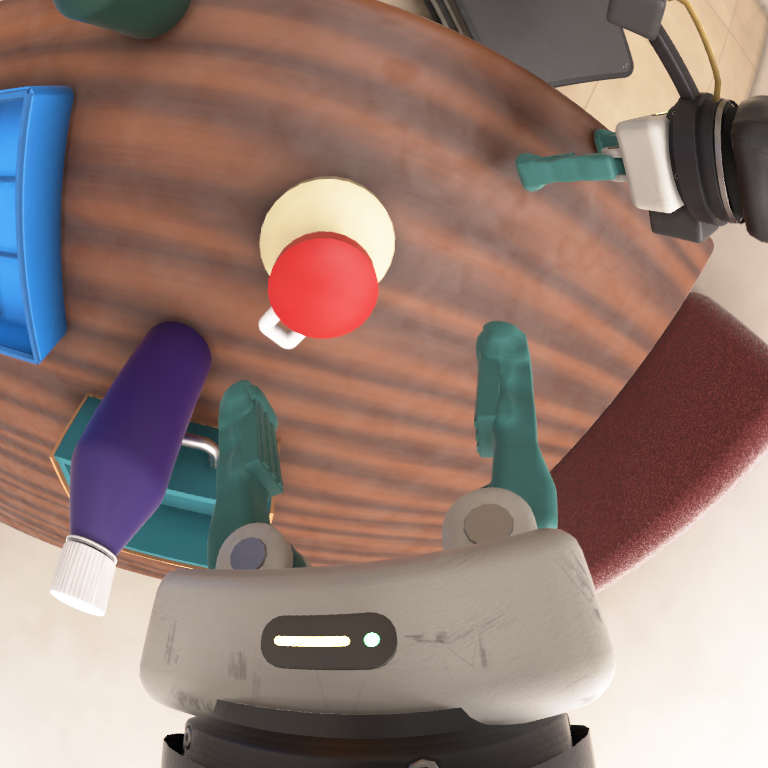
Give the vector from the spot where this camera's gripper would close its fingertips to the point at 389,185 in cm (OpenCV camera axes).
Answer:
(0.9, -13.1, 9.6)

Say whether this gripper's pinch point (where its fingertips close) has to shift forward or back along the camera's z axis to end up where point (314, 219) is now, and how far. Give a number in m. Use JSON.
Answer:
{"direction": "forward", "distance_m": 0.078}

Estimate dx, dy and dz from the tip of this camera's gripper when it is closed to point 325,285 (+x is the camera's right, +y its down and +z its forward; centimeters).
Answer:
(-2.1, -4.1, 3.3)

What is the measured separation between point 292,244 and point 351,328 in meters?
0.050

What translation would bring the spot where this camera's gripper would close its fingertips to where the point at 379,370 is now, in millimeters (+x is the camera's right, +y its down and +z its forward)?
(1, -9, 195)

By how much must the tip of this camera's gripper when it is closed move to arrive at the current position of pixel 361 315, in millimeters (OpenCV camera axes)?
(-6, -30, 47)

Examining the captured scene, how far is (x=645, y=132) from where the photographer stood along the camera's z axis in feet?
0.342

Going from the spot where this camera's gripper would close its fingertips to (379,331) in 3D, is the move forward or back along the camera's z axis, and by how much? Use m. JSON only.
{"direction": "forward", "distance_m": 0.169}

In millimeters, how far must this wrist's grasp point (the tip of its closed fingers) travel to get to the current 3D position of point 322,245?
65

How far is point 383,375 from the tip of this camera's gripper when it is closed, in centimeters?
19.9

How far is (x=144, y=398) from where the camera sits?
0.191 m

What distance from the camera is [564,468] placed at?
1140 mm

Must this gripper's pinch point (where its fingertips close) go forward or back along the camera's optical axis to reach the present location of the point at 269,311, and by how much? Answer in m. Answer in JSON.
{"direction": "forward", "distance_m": 0.046}

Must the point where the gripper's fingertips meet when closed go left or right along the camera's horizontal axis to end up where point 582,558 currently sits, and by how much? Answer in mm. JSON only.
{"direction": "right", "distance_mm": 32}

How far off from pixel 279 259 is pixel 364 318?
0.050 m

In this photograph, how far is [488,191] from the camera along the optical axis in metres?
0.226

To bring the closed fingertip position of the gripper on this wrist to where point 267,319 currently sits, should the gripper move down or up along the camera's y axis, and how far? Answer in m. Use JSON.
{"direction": "up", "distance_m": 0.029}

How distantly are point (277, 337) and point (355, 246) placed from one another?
6.1 centimetres

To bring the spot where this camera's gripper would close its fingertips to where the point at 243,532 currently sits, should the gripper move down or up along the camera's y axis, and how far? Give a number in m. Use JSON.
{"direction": "down", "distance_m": 0.037}

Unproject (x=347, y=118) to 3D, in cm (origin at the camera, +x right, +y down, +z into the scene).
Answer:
(-2.3, -16.9, 18.6)
